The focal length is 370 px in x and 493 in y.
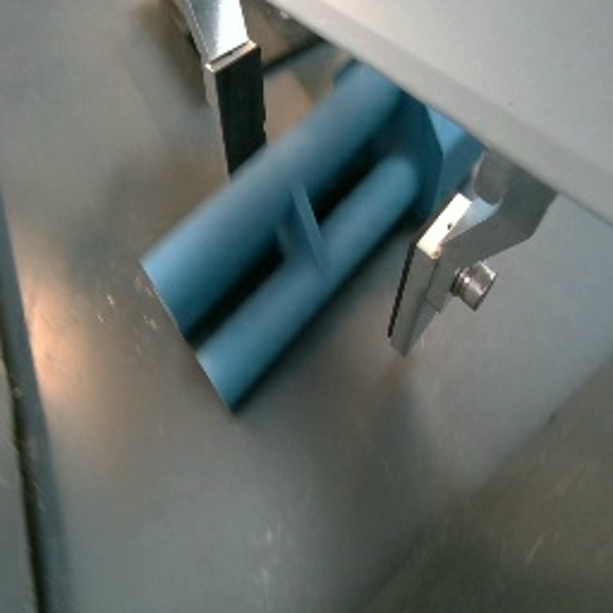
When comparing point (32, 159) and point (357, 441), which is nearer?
point (357, 441)

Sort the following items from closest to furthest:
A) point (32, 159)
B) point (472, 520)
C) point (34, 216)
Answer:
1. point (472, 520)
2. point (34, 216)
3. point (32, 159)

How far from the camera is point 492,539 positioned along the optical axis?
10.2 centimetres

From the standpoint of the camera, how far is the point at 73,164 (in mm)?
207

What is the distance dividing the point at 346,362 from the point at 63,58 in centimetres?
25.6

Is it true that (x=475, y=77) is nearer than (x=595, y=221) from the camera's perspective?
Yes

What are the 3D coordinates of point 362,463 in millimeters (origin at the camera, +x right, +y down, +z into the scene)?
(22, 41, 130)

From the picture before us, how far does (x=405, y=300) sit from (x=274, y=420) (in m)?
0.057

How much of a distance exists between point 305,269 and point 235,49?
0.068m

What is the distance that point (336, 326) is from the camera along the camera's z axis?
15.4 cm

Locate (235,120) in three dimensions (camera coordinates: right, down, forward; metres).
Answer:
(-0.026, -0.056, 0.151)

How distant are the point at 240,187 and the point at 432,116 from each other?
0.259ft

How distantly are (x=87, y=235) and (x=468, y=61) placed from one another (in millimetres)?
180

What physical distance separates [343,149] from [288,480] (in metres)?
0.090

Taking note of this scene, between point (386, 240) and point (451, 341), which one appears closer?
point (451, 341)

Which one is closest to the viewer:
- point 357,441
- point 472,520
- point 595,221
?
point 472,520

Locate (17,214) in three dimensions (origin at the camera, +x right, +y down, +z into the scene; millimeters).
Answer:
(-147, -36, 193)

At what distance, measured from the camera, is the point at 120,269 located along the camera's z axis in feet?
0.568

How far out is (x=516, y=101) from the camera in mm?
61

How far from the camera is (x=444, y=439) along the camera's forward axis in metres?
0.132

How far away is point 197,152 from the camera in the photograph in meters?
0.206

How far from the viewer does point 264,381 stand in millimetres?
145

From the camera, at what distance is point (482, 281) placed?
0.353ft
